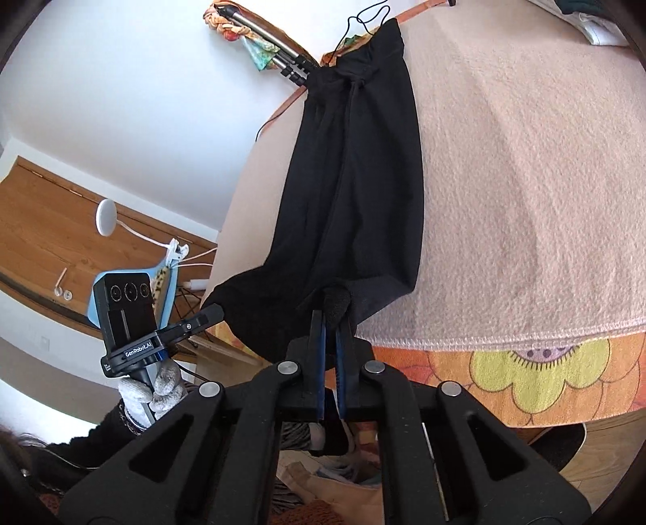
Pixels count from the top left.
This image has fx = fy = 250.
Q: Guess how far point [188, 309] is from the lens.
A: 931 mm
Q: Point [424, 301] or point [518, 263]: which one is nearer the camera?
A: Point [518, 263]
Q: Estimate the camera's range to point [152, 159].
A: 973 mm
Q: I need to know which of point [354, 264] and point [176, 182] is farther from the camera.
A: Point [176, 182]
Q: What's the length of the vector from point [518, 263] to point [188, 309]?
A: 1091 mm
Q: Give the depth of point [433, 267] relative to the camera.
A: 153 mm
